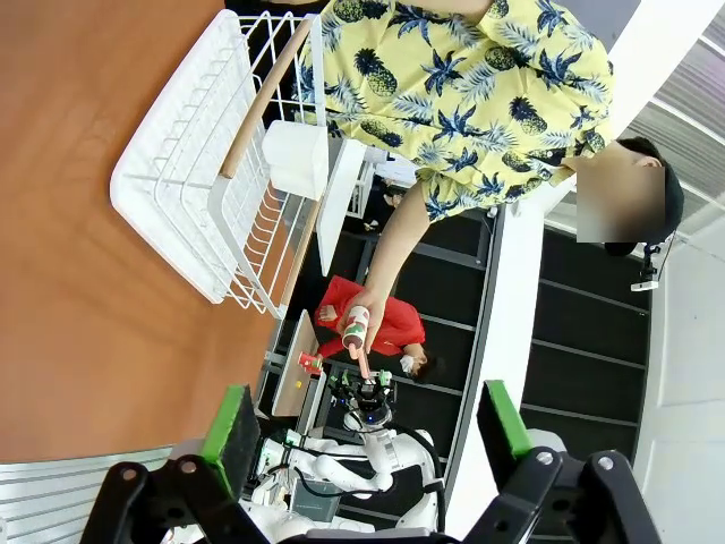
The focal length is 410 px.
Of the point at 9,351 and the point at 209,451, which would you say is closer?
the point at 209,451

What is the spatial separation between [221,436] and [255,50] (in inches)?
26.75

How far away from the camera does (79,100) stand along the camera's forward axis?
0.27m

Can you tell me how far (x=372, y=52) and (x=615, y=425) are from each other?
408.0 centimetres

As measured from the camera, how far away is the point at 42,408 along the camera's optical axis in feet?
0.99

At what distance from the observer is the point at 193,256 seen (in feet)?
1.96

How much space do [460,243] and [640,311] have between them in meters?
2.11

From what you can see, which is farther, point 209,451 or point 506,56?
point 506,56

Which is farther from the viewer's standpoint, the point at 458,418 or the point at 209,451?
the point at 458,418

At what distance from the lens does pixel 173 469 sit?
105mm

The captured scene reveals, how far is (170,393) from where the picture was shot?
1.985 feet

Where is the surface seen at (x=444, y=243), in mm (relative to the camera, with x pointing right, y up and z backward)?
(801, 340, -3931)

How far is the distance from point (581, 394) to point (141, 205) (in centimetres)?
401.1

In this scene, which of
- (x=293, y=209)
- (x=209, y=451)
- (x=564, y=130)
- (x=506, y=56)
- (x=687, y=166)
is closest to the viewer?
(x=209, y=451)

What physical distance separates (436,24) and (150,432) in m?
0.86

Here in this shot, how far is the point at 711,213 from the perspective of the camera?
280.0cm

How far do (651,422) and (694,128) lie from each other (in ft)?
8.70

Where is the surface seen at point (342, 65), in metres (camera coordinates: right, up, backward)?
(-0.040, 0.434, -0.761)

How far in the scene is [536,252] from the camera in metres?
3.69

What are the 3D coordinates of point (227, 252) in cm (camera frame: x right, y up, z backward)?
(-24.9, 4.8, -72.8)

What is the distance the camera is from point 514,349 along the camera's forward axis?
3.46m

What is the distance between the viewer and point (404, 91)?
2.505 ft

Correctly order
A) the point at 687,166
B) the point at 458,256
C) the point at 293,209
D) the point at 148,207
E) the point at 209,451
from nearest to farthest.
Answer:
the point at 209,451 < the point at 148,207 < the point at 293,209 < the point at 687,166 < the point at 458,256
